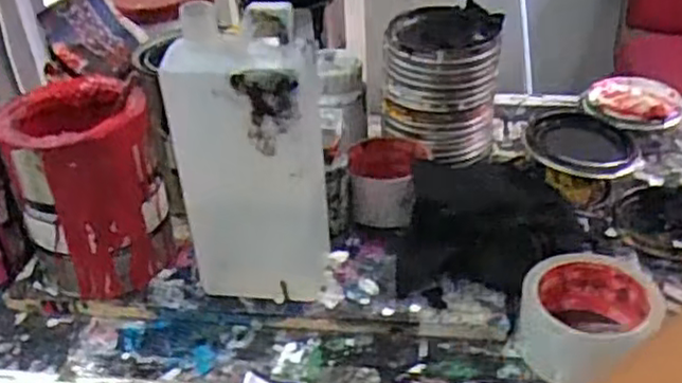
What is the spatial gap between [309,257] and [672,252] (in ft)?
1.01

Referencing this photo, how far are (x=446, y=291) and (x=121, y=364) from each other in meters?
0.25

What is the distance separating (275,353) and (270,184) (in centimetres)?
12.9

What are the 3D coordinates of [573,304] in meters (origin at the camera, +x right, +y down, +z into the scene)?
(0.168, 0.082, 0.531)

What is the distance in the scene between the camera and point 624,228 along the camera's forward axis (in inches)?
25.41

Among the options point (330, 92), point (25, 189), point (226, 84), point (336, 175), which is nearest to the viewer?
point (226, 84)

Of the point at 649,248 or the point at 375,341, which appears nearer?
the point at 375,341

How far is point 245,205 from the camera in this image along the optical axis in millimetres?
524

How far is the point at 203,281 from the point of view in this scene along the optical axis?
580 mm

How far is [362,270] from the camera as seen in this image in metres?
0.59

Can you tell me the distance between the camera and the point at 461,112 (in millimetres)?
660

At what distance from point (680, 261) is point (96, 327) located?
18.70 inches

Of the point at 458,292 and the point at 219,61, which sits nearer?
the point at 219,61

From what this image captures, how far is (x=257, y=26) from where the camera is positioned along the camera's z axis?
0.47 m

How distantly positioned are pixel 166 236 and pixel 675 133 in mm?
532

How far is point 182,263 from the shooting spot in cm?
63.2

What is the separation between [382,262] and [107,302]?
0.729 ft

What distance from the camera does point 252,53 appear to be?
1.580ft

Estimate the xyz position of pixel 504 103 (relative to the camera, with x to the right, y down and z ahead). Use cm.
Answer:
(19.0, -10.2, 85.6)

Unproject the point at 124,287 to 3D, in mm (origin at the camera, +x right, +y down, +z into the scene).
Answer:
(-171, 76, 578)

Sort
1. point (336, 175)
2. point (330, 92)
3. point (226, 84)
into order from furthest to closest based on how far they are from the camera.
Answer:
point (330, 92)
point (336, 175)
point (226, 84)

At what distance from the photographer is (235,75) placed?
1.522 ft
